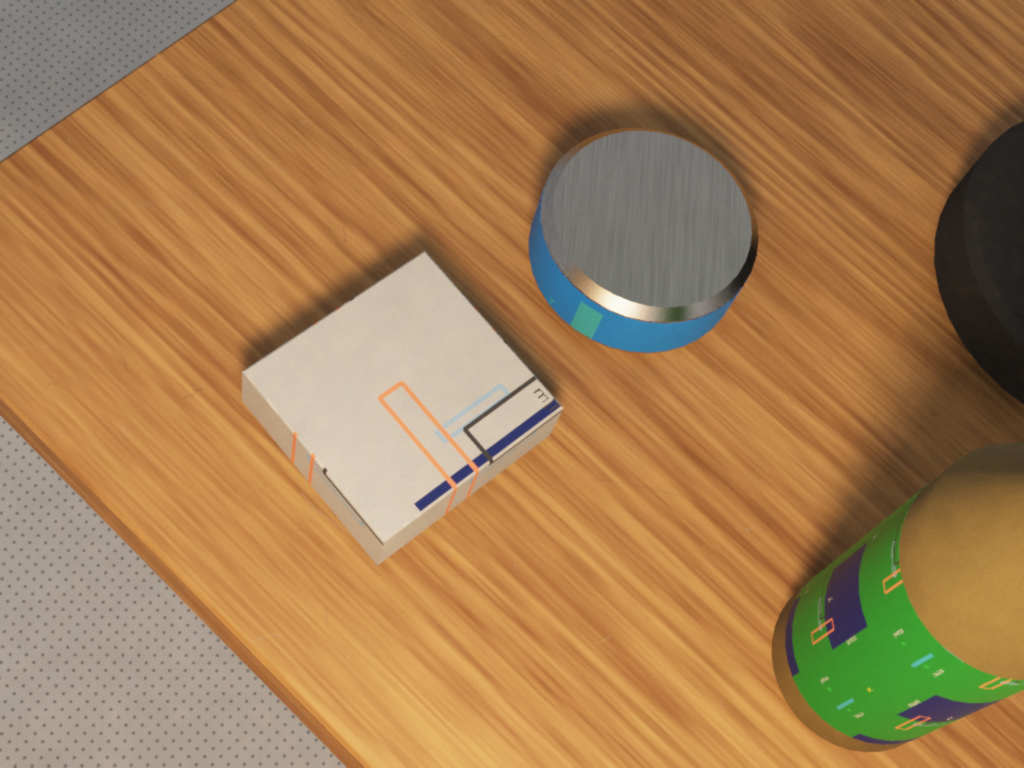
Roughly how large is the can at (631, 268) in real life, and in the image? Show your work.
Actual size ≈ 8.7 cm
Edges: (601, 344), (684, 138)
Apparent size = sqrt((684 - 601)^2 + (344 - 138)^2) = 222 px
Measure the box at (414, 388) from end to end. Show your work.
Actual size ≈ 8.5 cm
Edges: (302, 474), (493, 329)
Apparent size = sqrt((493 - 302)^2 + (474 - 329)^2) = 240 px
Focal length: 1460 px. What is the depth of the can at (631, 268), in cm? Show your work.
Distance = focal length * actual size / apparent size = 1460 * 8.7 / 222 = 57.2 cm
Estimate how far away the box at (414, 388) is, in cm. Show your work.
Distance = focal length * actual size / apparent size = 1460 * 8.5 / 240 = 51.7 cm
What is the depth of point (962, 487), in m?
0.404
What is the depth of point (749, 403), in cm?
56.4
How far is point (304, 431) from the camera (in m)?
0.499
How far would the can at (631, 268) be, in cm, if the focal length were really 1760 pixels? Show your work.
Distance = focal length * actual size / apparent size = 1760 * 8.7 / 222 = 69.0 cm
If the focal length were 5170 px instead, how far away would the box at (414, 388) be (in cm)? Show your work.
Distance = focal length * actual size / apparent size = 5170 * 8.5 / 240 = 183.1 cm
